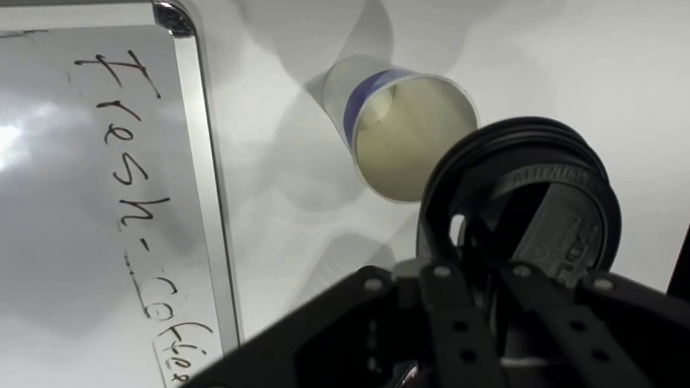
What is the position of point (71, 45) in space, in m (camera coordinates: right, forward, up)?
(-0.142, 0.260, 0.077)

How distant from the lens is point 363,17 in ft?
1.009

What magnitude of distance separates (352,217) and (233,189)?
0.094 metres

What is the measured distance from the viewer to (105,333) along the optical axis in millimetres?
351

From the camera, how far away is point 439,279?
0.401 ft

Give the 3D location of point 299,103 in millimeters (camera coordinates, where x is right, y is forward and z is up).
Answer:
(-30, 320, 59)

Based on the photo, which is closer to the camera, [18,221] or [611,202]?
[611,202]

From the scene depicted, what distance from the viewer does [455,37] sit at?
1.100 feet

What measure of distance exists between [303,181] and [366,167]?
8.9cm

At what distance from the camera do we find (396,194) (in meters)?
0.261

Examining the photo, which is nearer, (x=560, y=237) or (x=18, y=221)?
(x=560, y=237)

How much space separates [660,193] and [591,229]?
0.406m

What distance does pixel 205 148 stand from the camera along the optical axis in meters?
0.310

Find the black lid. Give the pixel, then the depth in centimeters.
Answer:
(550,213), 16.1 centimeters

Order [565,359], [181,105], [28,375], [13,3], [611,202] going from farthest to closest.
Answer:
[28,375]
[181,105]
[13,3]
[611,202]
[565,359]

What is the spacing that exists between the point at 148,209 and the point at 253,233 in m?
0.073

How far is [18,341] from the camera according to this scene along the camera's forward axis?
332 millimetres

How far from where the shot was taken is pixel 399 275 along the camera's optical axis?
13.6 centimetres
